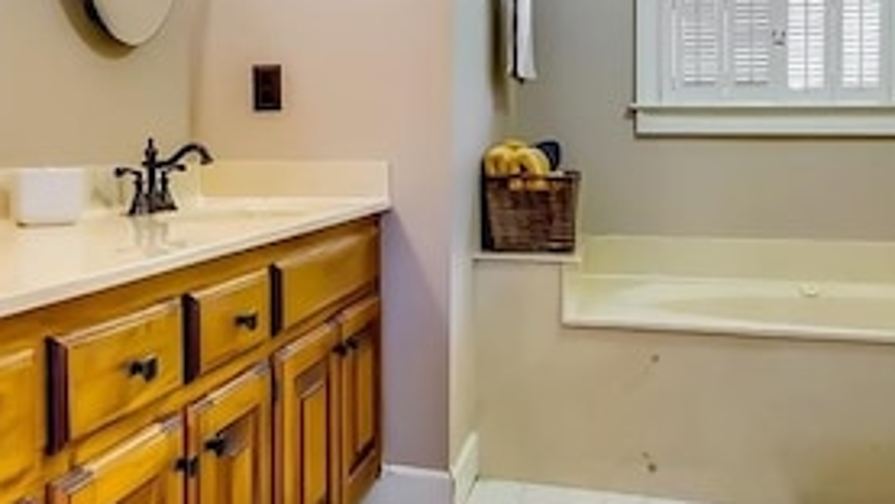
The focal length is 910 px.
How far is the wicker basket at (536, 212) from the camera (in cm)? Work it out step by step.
Opposite edges: (480, 212), (577, 212)
Physical span ≈ 27.7 cm
Span in the image = 577 - 480 = 97 px
Distance = focal length · physical span / span in the image = 910 · 27.7 / 97 = 259.9 cm
